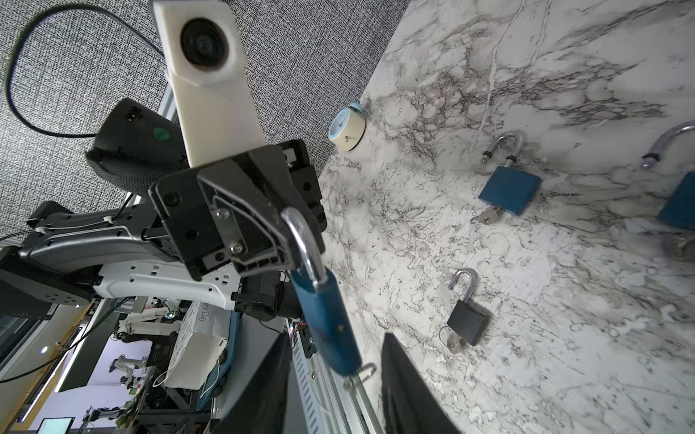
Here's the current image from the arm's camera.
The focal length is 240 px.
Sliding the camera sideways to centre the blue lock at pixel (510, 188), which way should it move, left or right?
Right.
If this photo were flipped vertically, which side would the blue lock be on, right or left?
Right.
